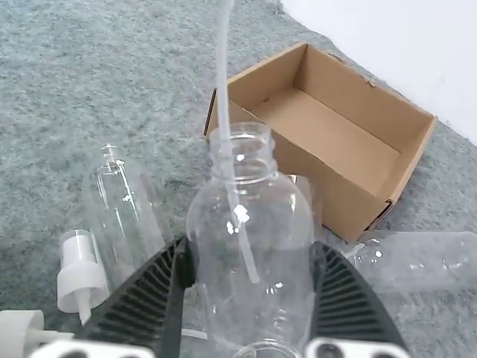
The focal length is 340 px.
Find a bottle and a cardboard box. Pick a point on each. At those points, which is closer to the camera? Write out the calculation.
Bottle: at (130, 229), depth ≈ 21.2 cm
Cardboard box: at (346, 133), depth ≈ 34.7 cm
Comparison: 21.2 < 34.7
Answer: bottle
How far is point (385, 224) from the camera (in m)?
0.275
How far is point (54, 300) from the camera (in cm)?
17.5
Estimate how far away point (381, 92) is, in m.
0.328
